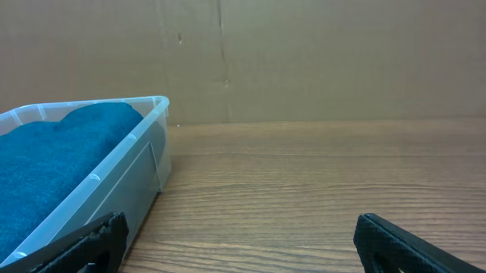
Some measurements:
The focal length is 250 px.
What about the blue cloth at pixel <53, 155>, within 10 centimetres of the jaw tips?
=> No.
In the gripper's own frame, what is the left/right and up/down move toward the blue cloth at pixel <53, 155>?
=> Left by 20.3 centimetres, then down by 5.8 centimetres.
